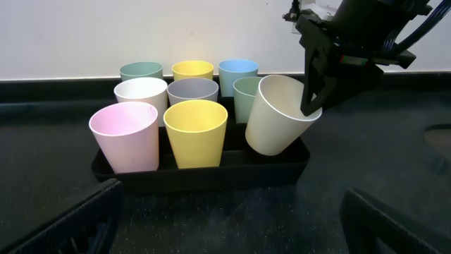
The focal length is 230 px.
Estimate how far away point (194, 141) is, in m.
0.239
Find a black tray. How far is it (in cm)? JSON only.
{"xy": [248, 169], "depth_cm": 26.6}
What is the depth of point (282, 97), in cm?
29.1
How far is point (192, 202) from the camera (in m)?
0.269
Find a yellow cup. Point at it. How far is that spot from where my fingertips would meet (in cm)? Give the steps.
Where the fingertips would meet: pixel (221, 212), depth ≈ 9.6 cm
Yellow cup: pixel (194, 117), depth ≈ 29.4 cm
Ahead = object depth - fingertip depth = 29.4 - 9.6 = 19.8 cm
Right of the fingertips ≈ -3.3 cm
Down from the fingertips ≈ -4.9 cm
Straight-line distance = √(ahead² + right² + down²) = √(19.8² + (-3.3)² + (-4.9)²) = 20.7 cm
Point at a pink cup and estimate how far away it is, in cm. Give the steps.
Location: (124, 123)
Opposite edges: (122, 102), (125, 172)
Apparent size = √((125 - 122)² + (172 - 102)²) = 70 px
Physical size ≈ 8.7 cm
Depth = focal length × physical size / apparent size = 230 × 8.7 / 70 = 28.6 cm
